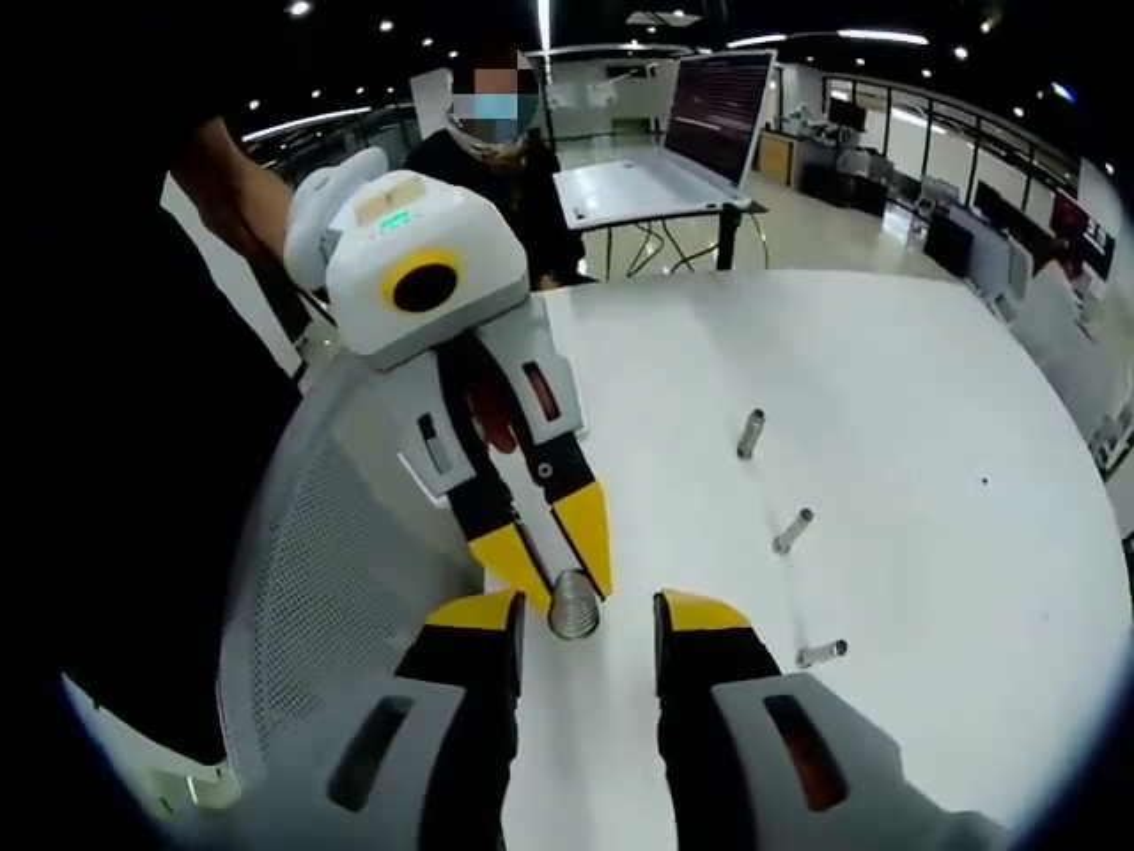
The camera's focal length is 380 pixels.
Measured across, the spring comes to 1.8 centimetres.
